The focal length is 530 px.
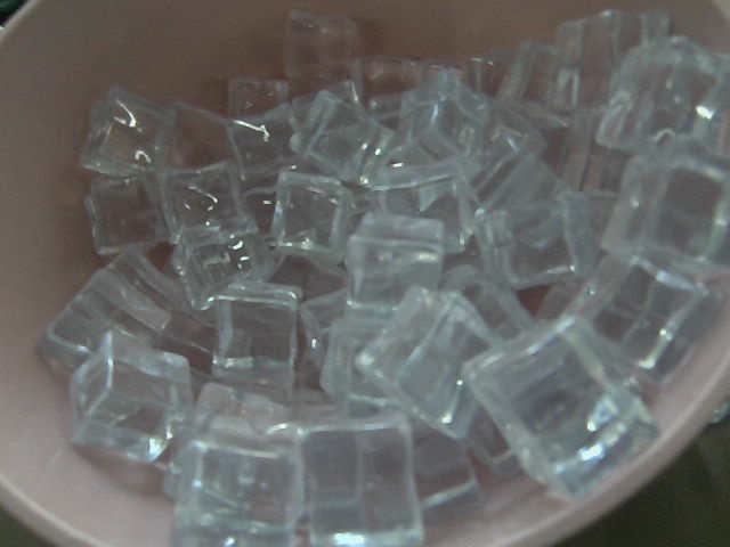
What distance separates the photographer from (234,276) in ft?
0.685

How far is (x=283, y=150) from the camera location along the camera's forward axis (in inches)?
8.94

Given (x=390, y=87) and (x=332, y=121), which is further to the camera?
(x=390, y=87)

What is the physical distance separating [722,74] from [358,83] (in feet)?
0.485

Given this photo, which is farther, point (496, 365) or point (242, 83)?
point (242, 83)

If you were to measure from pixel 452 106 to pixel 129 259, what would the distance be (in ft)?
0.450

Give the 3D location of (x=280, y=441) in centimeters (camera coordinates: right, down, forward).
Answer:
(-2.1, 4.1, 13.2)

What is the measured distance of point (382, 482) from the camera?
13.3 centimetres

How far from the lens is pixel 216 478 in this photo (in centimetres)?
12.8

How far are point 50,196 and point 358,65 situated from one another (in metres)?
0.146

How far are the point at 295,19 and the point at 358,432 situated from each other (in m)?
0.222

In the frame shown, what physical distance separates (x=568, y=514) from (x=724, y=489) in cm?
13.8

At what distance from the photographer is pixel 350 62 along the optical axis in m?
0.257

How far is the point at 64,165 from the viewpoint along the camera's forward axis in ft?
0.706

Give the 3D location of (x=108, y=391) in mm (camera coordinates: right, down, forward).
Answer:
(-76, 34, 157)

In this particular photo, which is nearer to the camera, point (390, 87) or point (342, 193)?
point (342, 193)

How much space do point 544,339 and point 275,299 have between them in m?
0.106

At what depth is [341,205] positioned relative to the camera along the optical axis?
0.203m

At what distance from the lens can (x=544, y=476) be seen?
114 millimetres

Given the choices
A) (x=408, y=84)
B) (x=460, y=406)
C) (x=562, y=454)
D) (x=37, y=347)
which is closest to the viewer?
(x=562, y=454)

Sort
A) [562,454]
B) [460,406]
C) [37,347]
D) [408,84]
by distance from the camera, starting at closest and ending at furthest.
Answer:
[562,454]
[460,406]
[37,347]
[408,84]

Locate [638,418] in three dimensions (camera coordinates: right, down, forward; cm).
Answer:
(5.8, 3.0, 11.2)

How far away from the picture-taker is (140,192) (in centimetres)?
22.3
